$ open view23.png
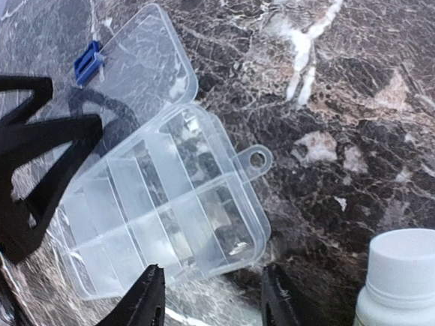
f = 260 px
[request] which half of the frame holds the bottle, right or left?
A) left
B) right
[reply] B
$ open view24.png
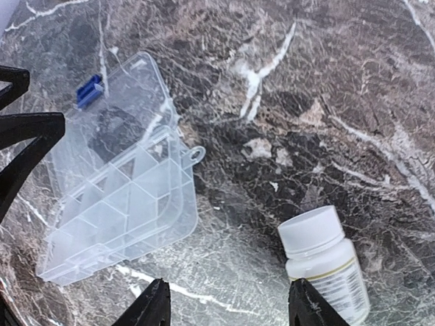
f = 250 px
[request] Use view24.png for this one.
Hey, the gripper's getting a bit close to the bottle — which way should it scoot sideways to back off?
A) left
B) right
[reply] A
